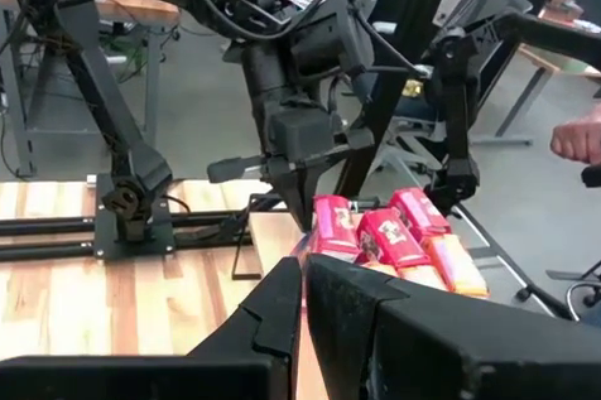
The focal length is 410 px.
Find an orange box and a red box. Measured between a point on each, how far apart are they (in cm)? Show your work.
Orange box: at (453, 263), depth ~ 40.7 cm
Red box: at (389, 244), depth ~ 41.1 cm
Gap in the image plane ~ 6.6 cm
Depth gap = 41.1 - 40.7 = 0.4 cm
Straight-line distance = sqrt(gap in the image plane**2 + depth gap**2) = sqrt(6.6**2 + 0.4**2) = 6.6 cm
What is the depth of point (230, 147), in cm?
251.1
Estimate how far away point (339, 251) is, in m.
0.415
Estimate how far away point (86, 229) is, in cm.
68.8
